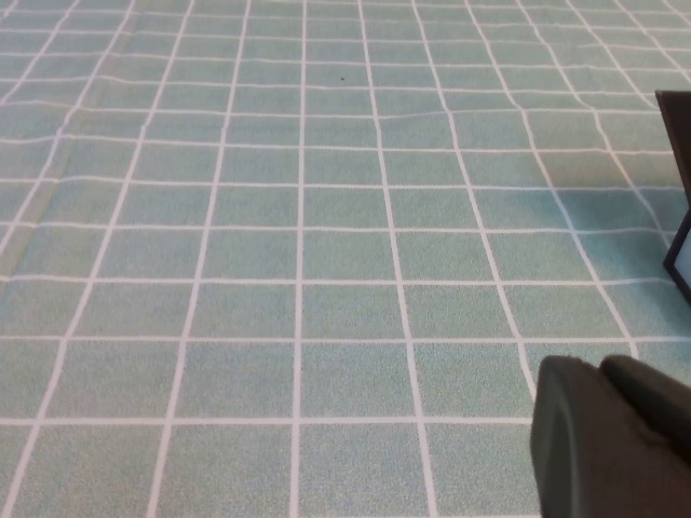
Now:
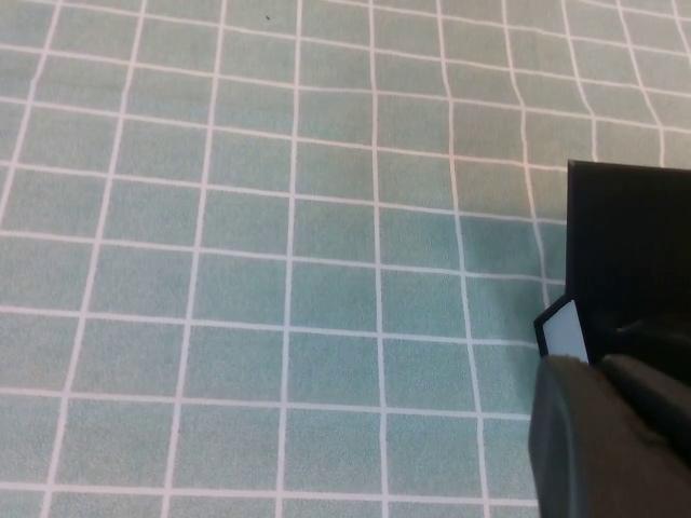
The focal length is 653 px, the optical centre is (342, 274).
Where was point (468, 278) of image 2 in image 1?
[580, 235]
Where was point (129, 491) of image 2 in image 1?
[254, 423]
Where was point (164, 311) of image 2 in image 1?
[274, 275]
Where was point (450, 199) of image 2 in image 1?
[543, 179]
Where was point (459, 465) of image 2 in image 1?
hidden
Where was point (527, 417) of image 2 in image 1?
[684, 338]
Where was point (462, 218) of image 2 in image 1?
[559, 192]
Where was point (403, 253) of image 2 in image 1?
[506, 219]
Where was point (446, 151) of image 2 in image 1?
[528, 147]
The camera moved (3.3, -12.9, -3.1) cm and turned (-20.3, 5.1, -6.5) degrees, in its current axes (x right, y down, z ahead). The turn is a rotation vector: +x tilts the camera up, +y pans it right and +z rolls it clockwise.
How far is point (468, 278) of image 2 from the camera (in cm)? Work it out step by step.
Match in image 1: (580, 235)
Lens distortion: small
Corrected for the turn = (580, 235) rotated by (20.3, -5.1, 6.5) degrees = (549, 19)
Disparity in y = 19 − 278 = -259 px
Pixels from centre = 19 − 274 = -255 px
Depth = (focal length × move down − pixels from centre × move ahead) ÷ disparity = (653 × (-12.9) − (-255) × (-3.1)) ÷ (-259) = (-8423.7 − 790.5) ÷ (-259) = -9214.2 ÷ (-259) = 35.6 cm
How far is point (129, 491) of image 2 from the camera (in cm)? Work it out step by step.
Match in image 1: (254, 423)
Lens distortion: small
Corrected for the turn = (254, 423) rotated by (20.3, -5.1, 6.5) degrees = (192, 175)
Disparity in y = 175 − 491 = -316 px
Pixels from centre = 175 − 274 = -99 px
Depth = (focal length × move down − pixels from centre × move ahead) ÷ disparity = (653 × (-12.9) − (-99) × (-3.1)) ÷ (-316) = (-8423.7 − 306.9) ÷ (-316) = -8730.6 ÷ (-316) = 27.6 cm
